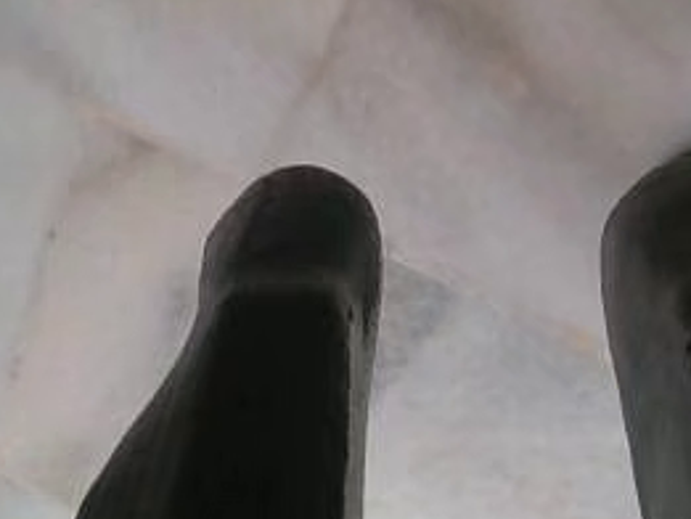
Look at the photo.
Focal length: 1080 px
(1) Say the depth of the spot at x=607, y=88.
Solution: 23.4 in.
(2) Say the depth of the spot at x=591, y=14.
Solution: 23.2 in.
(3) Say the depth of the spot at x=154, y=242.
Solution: 26.6 in.
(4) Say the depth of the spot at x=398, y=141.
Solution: 24.7 in.
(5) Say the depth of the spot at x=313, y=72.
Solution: 24.9 in.
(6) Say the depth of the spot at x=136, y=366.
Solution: 27.3 in.
